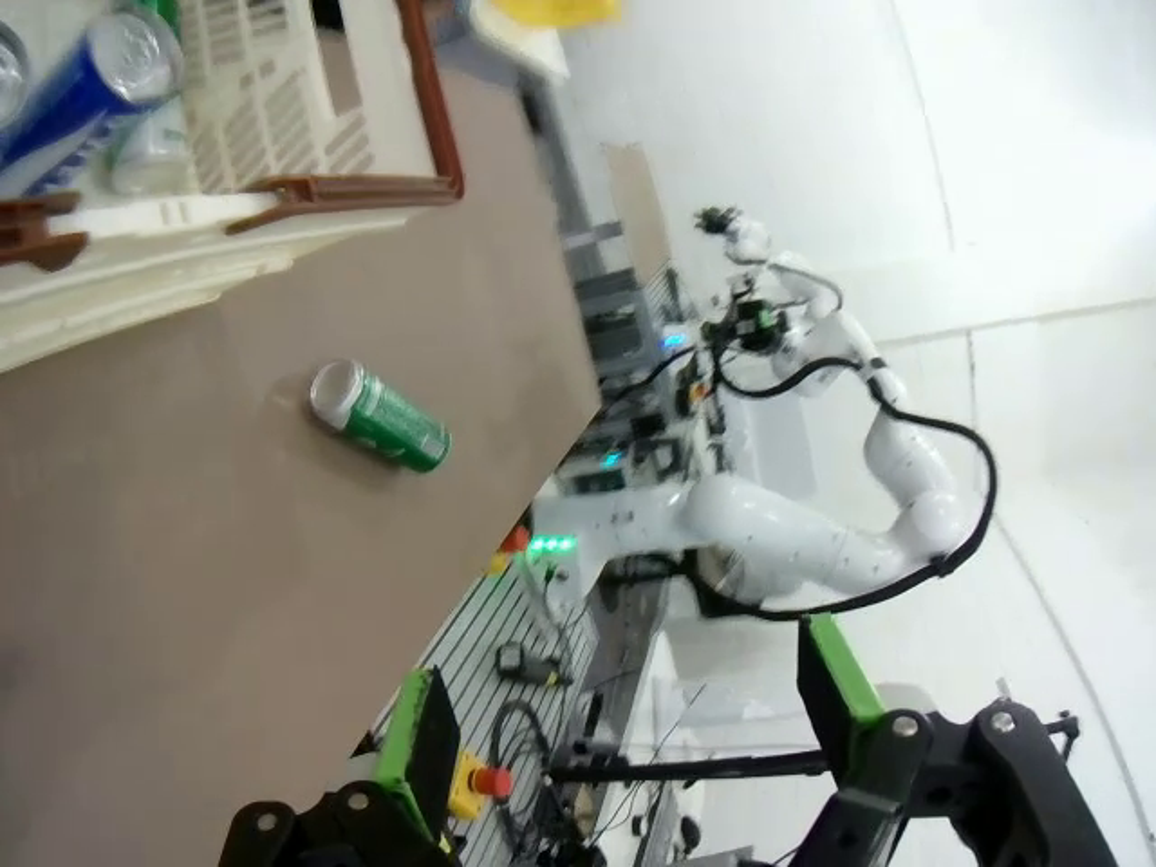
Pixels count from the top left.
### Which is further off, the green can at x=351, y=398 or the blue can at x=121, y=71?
The green can.

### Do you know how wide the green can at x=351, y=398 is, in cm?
4.9 centimeters.

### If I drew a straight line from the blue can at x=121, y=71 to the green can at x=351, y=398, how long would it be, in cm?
30.5 centimeters.

